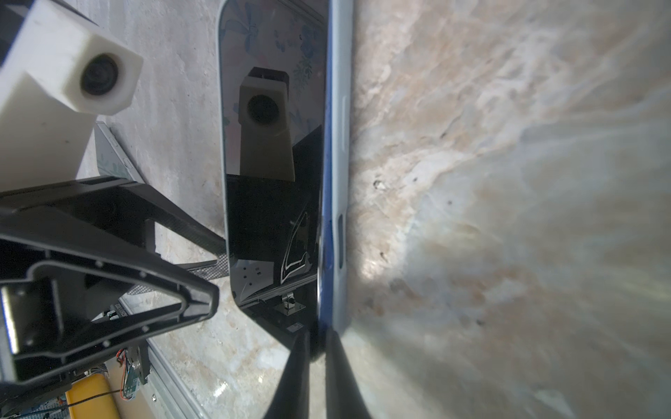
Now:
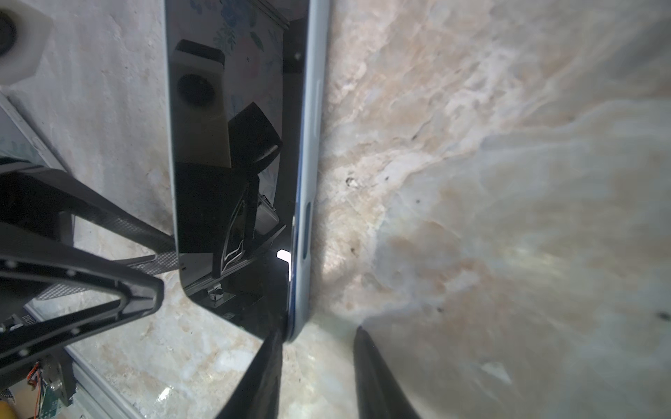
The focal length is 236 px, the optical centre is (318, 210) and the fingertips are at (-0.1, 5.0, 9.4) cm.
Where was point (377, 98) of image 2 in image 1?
[403, 99]
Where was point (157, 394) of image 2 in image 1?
[209, 383]
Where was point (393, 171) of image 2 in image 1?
[421, 172]
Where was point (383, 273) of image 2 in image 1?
[414, 279]
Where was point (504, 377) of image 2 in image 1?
[564, 410]
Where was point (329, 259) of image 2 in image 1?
[359, 263]
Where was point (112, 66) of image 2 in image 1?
[178, 95]
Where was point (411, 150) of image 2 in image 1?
[440, 148]
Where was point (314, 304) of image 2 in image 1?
[348, 309]
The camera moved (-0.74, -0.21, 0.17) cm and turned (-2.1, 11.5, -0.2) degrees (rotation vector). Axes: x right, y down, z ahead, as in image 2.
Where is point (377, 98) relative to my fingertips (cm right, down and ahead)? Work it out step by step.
Match in image 1: (403, 99)
Lens distortion: small
With the camera's turn undone = (403, 99) rotated by (2.1, -11.5, 0.2) degrees = (354, 94)
Shift in x = 354 − 377 = -23 px
Pixels from centre = 354 − 318 = 36 px
Depth = (focal length × move right − pixels from centre × move ahead) / shift = (236 × (-0.74) − 36 × 0.17) / (-23) = (-174.64 − 6.12) / (-23) = -180.76 / (-23) = 7.9 cm
Right of the camera ≈ 2.0 cm
Down from the camera ≈ -3.5 cm
From the fingertips = (right, down, depth) − fingertips = (2.0, -3.5, 7.9) − (-0.1, 5.0, 9.4) = (2.1, -8.5, -1.5) cm
Would the fingertips close on that exact spot? no
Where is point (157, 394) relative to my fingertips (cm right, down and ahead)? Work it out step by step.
Match in image 1: (209, 383)
Lens distortion: small
With the camera's turn undone = (209, 383) rotated by (2.1, -11.5, 0.2) degrees = (148, 390)
Shift in x = 148 − 157 = -9 px, too small to triangulate
Depth ≈ 19.2 cm
Right of the camera ≈ -13.1 cm
Down from the camera ≈ 14.1 cm
From the fingertips = (right, down, depth) − fingertips = (-13.1, 14.1, 19.2) − (-0.1, 5.0, 9.4) = (-13.0, 9.1, 9.8) cm
Would the fingertips close on that exact spot? no
